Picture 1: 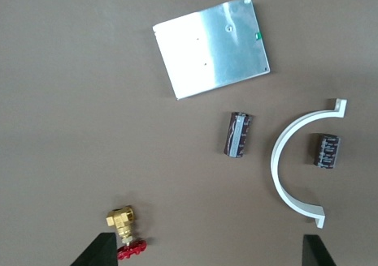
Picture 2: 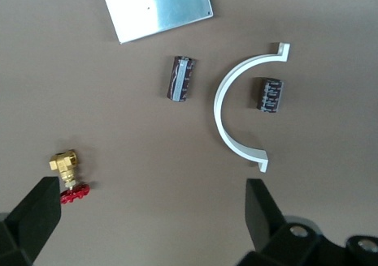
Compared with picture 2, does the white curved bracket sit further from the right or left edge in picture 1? Left
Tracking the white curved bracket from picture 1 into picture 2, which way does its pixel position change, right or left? Left
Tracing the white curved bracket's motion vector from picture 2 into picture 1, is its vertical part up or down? Down
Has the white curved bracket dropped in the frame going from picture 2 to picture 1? Yes
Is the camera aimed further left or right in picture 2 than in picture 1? Right
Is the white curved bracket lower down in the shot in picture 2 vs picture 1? No
